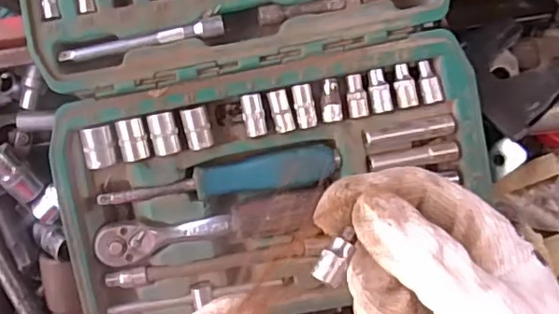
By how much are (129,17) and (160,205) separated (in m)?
0.115

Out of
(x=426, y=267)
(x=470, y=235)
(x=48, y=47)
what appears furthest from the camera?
(x=48, y=47)

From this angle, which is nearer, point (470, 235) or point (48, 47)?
point (470, 235)

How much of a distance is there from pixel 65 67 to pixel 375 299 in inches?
8.58

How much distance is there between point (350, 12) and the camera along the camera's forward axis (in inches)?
13.60

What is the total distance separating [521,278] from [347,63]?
0.500 feet

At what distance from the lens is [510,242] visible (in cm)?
25.3

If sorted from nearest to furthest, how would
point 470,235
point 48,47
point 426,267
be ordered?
point 426,267
point 470,235
point 48,47

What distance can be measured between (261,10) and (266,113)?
0.196 ft

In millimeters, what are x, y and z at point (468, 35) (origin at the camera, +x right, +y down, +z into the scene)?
(123, -82, 411)

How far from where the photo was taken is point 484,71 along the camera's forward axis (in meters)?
0.401

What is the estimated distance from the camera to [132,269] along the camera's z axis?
35.7 cm

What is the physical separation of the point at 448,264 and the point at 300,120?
14.3cm

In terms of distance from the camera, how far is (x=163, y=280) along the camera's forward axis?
1.168ft

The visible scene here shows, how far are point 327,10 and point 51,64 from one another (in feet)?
0.544

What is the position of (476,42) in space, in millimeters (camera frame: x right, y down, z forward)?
(126, -76, 408)

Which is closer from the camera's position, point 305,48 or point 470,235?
point 470,235

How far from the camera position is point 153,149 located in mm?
341

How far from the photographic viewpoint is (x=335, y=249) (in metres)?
0.240

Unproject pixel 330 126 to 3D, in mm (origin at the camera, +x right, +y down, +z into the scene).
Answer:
(28, -18, 352)

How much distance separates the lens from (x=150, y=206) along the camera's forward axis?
34.9 cm

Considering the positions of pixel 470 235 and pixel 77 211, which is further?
pixel 77 211

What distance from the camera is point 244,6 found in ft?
1.111
